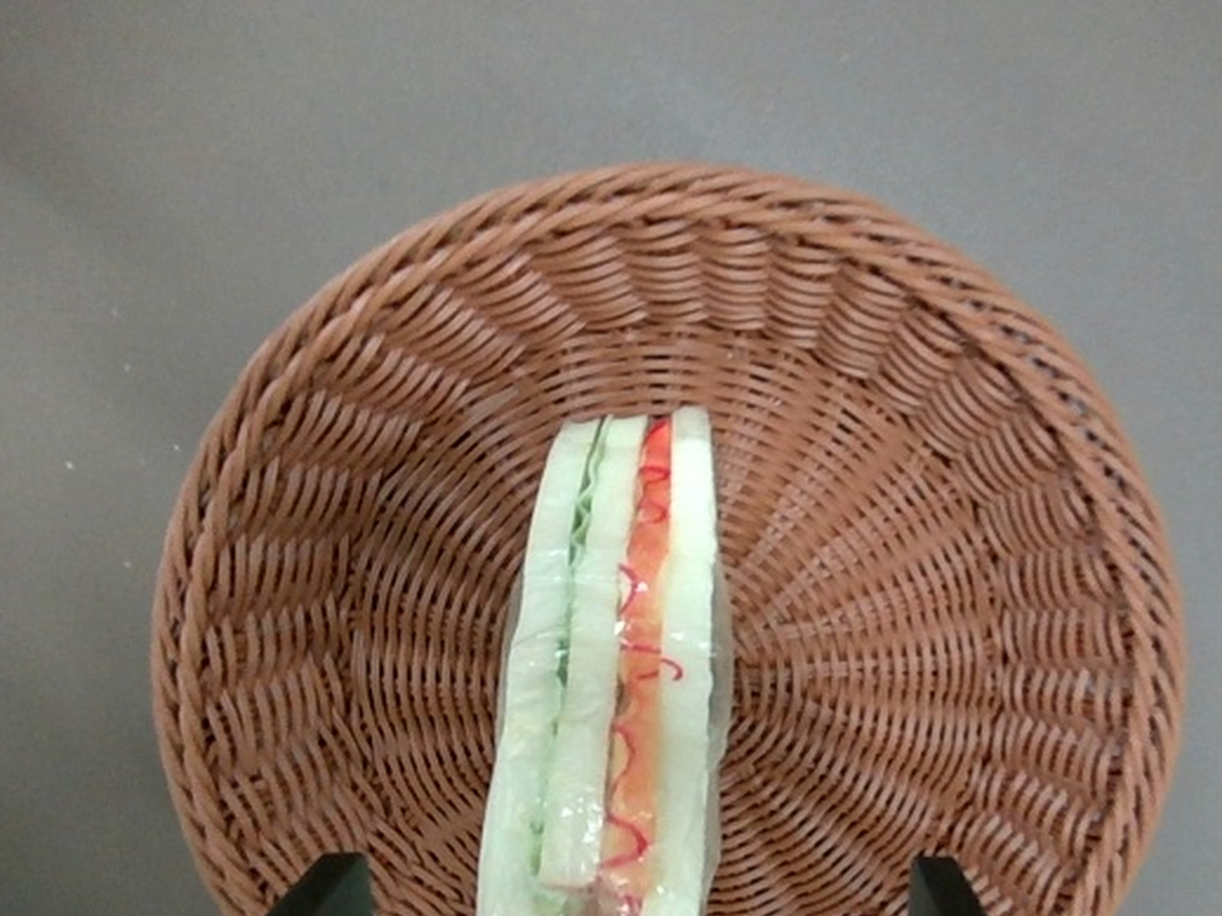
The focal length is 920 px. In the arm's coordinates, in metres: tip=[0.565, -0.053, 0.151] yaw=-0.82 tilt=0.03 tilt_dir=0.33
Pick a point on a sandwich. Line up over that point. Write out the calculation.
Sandwich: pixel (615, 707)
Going straight down, the gripper lands at: (657, 789)
Gap right in the picture ≈ -0.010 m
Gap up in the picture ≈ 0.015 m
Picture right, in the arm's axes = (cos(yaw), sin(yaw)) = (cos(-0.82), sin(-0.82)) = (0.682, -0.731)
Picture up, in the arm's axes = (-sin(yaw), cos(yaw)) = (0.731, 0.682)
Move = gap right × picture right + gap up × picture up = -0.010 × (0.682, -0.731) + 0.015 × (0.731, 0.682) = (0.004, 0.018) m
New position = tip + move = (0.565, -0.053) + (0.004, 0.018) = (0.569, -0.035) m
Length of the move = √(0.004² + 0.018²) = 0.018 m
Already lined up (within 0.02 m)? 0.018 < 0.02, so yes
